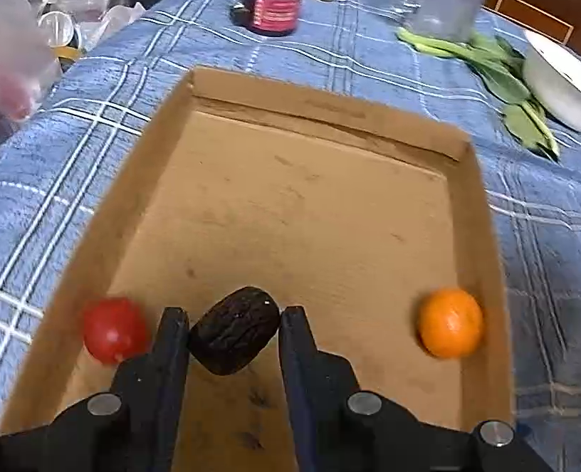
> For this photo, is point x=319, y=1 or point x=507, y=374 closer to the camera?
Point x=507, y=374
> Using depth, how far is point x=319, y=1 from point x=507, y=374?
45.1 centimeters
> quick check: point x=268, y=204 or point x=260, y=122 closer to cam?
Point x=268, y=204
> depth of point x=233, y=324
11.6 centimeters
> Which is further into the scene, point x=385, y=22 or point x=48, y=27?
Point x=48, y=27
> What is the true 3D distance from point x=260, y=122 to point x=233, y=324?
21.4 centimeters
